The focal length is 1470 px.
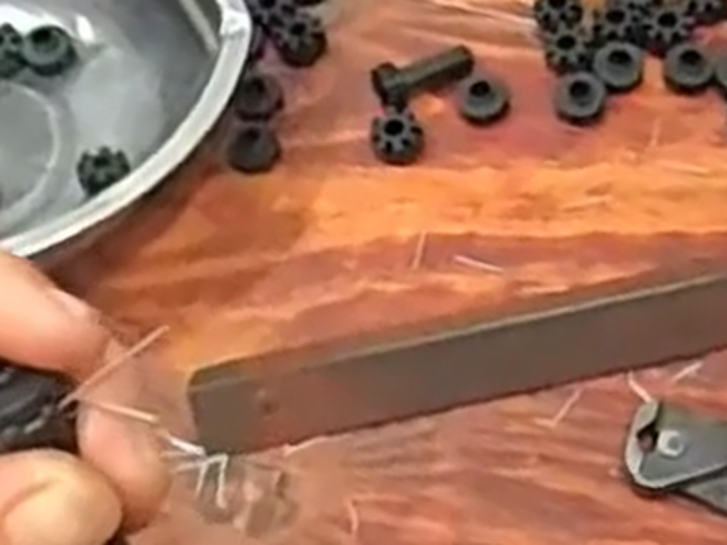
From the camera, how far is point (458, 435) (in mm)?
495

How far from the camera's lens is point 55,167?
0.572m

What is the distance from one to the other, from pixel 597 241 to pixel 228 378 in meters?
0.138

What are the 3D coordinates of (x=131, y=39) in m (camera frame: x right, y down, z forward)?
(-0.090, -0.091, 0.592)

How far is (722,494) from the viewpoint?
1.525ft

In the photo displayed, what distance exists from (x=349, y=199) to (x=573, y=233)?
3.32 inches

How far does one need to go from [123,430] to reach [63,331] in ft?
0.072

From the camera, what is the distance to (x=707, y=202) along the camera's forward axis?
1.717 ft

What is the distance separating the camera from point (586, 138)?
1.785ft

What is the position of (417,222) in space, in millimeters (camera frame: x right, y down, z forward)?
(20, -18, 540)

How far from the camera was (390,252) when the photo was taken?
1.755 feet

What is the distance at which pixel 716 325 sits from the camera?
49.3 centimetres

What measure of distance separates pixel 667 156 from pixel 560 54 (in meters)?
0.058

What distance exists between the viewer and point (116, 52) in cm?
59.7

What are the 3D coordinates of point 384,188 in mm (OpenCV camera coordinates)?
(8, -31, 548)

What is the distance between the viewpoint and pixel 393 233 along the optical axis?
1.767 ft
